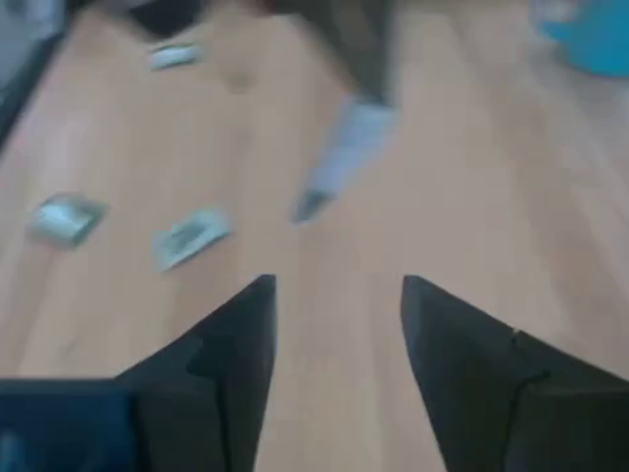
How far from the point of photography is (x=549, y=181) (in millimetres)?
382

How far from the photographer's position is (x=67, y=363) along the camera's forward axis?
27.2 centimetres

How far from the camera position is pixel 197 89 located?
0.44 meters

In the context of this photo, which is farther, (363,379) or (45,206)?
(45,206)

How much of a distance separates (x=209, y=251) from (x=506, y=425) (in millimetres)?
287

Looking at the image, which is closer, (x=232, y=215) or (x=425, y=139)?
(x=232, y=215)

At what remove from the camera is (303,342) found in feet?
0.94

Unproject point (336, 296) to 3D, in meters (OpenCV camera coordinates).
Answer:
(0.015, 0.044, 0.309)

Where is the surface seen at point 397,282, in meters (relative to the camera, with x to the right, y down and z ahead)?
(0.061, 0.034, 0.318)

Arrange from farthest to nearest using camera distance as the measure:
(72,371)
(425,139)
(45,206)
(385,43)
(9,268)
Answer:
1. (425,139)
2. (45,206)
3. (9,268)
4. (72,371)
5. (385,43)

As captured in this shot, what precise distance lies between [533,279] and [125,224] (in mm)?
320

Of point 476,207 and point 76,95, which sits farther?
point 76,95

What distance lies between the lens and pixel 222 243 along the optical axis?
1.089ft

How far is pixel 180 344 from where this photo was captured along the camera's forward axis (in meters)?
0.07

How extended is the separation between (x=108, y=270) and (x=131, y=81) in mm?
237

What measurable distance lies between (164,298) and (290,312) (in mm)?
91

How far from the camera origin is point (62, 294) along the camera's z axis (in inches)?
11.83

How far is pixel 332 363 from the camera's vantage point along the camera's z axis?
0.918ft

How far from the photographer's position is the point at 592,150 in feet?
1.33

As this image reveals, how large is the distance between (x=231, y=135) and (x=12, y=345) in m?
0.24

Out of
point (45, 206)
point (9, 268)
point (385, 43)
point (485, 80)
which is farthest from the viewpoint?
point (485, 80)

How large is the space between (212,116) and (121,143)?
0.299 feet

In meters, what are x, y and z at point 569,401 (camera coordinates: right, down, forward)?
(0.031, 0.020, 0.053)
